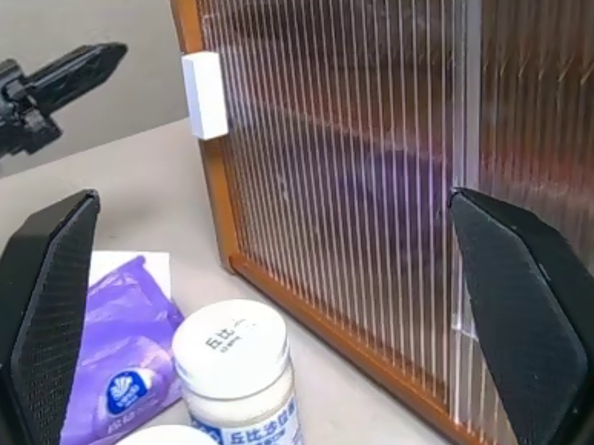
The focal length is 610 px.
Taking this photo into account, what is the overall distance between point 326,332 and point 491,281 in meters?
0.296

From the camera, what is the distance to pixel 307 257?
1.262ft

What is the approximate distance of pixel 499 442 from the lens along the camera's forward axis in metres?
0.298

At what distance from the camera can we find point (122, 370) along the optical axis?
325 millimetres

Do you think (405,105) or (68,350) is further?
(405,105)

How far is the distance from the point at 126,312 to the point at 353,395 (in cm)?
13.7

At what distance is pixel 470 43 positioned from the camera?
0.734 ft

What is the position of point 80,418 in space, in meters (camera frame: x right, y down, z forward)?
(-0.113, 0.102, 0.314)

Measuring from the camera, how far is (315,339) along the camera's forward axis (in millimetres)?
402

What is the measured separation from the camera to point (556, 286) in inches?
3.18

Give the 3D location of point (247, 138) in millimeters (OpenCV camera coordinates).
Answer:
(-32, -54, 391)

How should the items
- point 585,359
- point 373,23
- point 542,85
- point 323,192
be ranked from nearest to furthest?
point 585,359, point 542,85, point 373,23, point 323,192

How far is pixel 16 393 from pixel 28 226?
29mm

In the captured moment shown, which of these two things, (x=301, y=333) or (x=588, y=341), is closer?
(x=588, y=341)

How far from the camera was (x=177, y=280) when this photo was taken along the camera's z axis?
47.8 centimetres

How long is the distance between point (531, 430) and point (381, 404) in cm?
27.8

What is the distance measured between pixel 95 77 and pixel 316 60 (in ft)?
0.591

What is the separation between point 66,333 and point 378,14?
0.692 feet

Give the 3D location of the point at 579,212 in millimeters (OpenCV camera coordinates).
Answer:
(96, -4, 221)

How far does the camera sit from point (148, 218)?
0.559 m

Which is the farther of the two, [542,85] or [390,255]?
[390,255]

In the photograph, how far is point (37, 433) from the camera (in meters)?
0.074

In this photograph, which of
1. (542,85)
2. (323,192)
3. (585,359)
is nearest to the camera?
(585,359)
